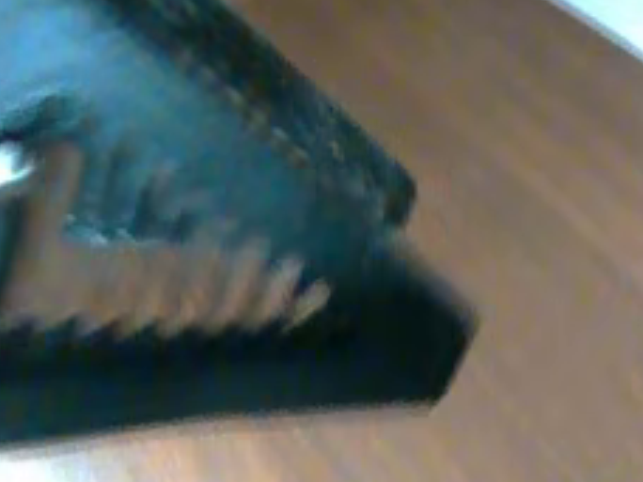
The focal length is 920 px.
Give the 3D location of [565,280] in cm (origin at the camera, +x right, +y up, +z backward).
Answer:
(17.0, -2.9, -65.5)

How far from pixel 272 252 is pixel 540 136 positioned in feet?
2.176

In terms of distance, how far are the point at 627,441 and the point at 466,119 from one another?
0.313 m

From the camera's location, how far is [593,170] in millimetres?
709

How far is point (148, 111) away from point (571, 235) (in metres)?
0.611

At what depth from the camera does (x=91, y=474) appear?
0.656 metres

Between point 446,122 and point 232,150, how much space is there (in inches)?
27.33

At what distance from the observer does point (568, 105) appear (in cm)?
75.7

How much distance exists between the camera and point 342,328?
0.384ft

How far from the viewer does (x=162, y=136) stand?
0.332ft

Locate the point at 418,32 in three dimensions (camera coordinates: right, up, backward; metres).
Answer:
(0.087, 0.189, -0.862)

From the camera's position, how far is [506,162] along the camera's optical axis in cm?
73.8

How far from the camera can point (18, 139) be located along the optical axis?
0.322 ft

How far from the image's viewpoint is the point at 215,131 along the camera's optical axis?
0.334ft

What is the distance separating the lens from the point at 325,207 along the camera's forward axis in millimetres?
109

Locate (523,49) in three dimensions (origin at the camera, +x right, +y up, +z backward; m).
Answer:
(0.171, 0.163, -0.811)
